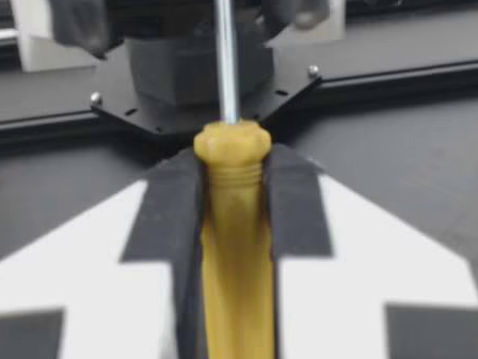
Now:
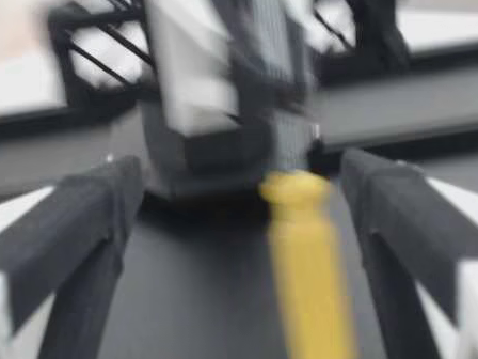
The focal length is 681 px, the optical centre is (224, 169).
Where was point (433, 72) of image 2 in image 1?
[437, 12]
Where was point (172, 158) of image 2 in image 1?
[158, 94]
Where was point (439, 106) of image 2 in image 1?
[441, 48]
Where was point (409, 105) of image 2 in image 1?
[410, 46]
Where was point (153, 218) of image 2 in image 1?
[136, 157]
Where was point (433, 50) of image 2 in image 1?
out of view
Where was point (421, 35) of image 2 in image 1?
out of view
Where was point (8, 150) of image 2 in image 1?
out of view
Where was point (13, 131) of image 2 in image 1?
out of view
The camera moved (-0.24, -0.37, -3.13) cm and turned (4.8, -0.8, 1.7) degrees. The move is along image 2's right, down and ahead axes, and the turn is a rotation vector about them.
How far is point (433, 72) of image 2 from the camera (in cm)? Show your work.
Match in image 1: (437, 12)
Lens distortion: small
With the camera's turn undone = (437, 12) rotated by (-4.8, 0.8, -1.7) degrees = (440, 64)
Shift in y = 64 - 72 = -8 px, too small to triangulate
Depth ~ 77.8 cm
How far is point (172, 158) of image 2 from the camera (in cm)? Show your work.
Match in image 1: (158, 94)
Lens distortion: small
With the camera's turn undone = (158, 94) rotated by (-4.8, 0.8, -1.7) degrees = (167, 153)
Shift in x = 167 - 172 = -5 px, too small to triangulate
Depth ~ 60.7 cm
